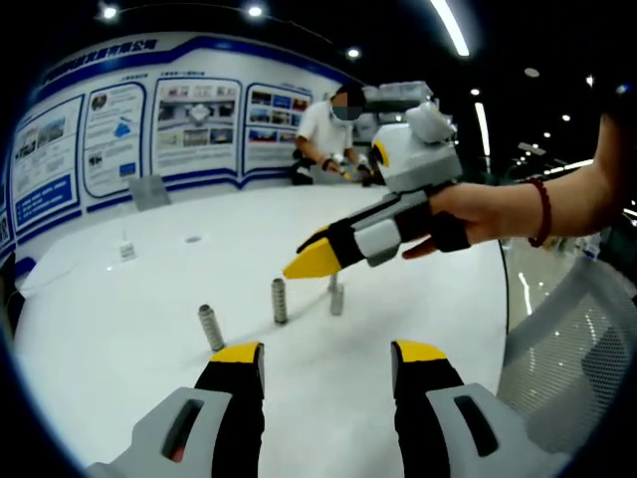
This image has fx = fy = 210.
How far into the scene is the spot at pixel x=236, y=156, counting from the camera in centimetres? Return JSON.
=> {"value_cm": 202.3}
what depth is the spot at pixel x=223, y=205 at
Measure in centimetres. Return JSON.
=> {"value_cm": 78.1}
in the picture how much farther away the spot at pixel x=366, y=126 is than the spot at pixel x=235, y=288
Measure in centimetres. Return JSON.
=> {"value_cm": 215.8}
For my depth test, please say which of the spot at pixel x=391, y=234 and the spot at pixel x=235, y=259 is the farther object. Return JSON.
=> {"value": "spot at pixel x=235, y=259"}
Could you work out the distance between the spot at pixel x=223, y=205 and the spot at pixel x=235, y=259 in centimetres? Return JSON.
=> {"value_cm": 51.4}
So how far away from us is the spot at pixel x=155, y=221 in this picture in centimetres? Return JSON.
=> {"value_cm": 56.2}
